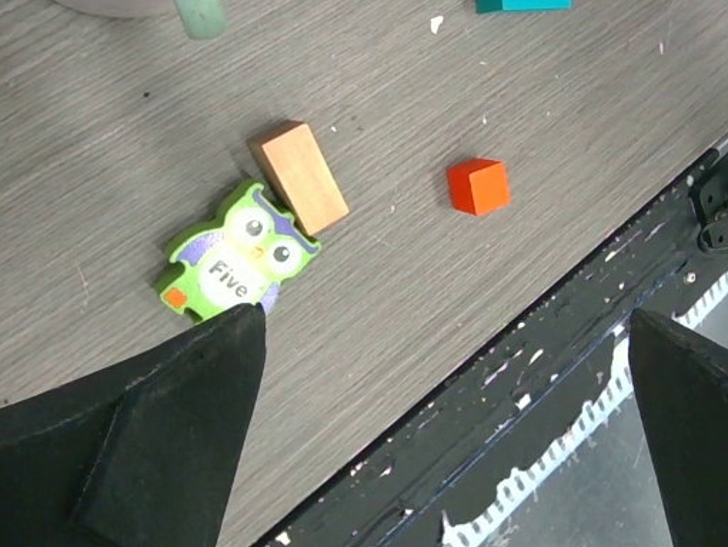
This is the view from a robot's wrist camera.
1. Drag the green owl block at (234, 257) horizontally toward the nearest side edge of the frame. Which of its sides is at the front, left or right?
left
2. If a hand at the photo's centre reaches for the green owl block at (234, 257), does it go right or left?
left
